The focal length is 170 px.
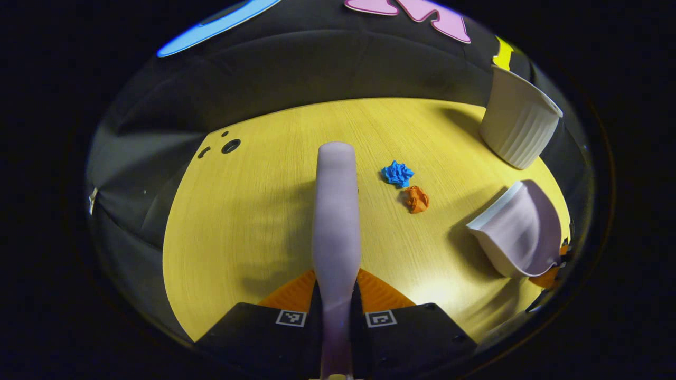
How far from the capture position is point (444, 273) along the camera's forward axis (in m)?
0.160

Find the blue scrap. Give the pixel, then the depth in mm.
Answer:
[397,173], 239 mm

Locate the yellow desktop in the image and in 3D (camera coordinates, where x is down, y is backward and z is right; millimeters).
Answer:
[249,210], at (30, -227, -132)

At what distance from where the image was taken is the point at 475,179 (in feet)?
0.768

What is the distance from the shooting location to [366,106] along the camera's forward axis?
38.5cm

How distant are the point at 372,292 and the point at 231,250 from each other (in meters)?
0.199

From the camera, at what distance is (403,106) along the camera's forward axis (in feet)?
1.268

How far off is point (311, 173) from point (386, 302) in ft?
0.735

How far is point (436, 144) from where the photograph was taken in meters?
0.289

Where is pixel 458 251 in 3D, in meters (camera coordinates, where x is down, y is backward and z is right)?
(0.090, -0.173, 0.163)

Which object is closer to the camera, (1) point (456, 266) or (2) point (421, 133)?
(1) point (456, 266)

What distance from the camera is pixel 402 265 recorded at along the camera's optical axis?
175 mm

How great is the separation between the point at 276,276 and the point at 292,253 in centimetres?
4.0

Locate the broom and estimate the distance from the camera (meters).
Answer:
[336,210], 0.114 meters

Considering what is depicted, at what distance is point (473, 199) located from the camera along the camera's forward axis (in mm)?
214

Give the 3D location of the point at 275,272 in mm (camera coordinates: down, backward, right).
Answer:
(110, -176, -75)

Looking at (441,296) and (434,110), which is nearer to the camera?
(441,296)

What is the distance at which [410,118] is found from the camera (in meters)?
0.350

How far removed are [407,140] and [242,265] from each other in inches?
14.63

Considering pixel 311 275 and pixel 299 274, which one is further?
pixel 299 274
